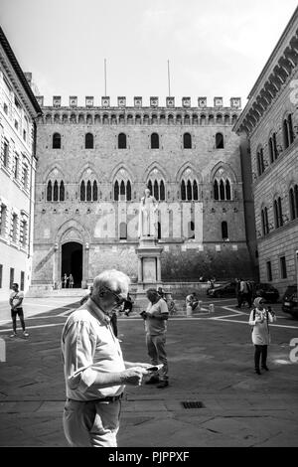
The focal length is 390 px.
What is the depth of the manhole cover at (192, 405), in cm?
502.3
